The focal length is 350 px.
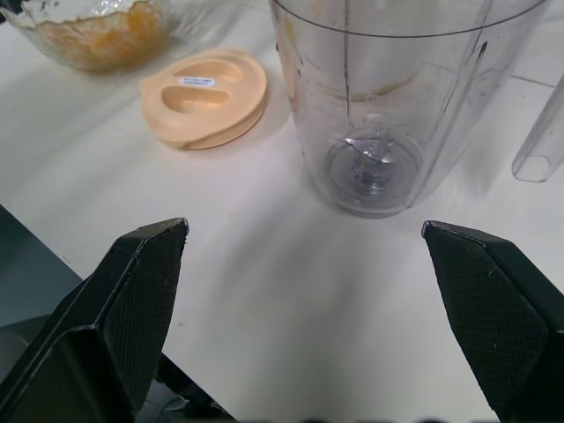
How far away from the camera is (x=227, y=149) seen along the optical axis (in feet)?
1.044

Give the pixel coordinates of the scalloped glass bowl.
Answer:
(92, 30)

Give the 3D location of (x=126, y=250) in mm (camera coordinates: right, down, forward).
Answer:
(-31, 8, 71)

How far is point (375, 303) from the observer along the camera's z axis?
0.218 m

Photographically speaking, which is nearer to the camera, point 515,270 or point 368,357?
point 515,270

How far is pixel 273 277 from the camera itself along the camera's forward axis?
0.780 ft

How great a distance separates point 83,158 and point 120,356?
33.6 centimetres

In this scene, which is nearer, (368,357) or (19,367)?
(19,367)

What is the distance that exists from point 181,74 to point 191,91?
0.128 ft

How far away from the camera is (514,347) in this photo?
0.209 feet

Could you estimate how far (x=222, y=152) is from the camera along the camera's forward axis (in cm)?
31.6

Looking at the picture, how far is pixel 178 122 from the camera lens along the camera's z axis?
1.045ft

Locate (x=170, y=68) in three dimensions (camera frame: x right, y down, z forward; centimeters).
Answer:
(-11.4, -15.1, 36.4)

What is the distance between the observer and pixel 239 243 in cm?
25.6

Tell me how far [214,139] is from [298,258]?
142mm

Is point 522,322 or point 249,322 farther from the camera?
point 249,322

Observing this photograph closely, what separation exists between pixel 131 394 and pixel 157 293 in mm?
20

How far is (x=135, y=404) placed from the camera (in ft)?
0.213
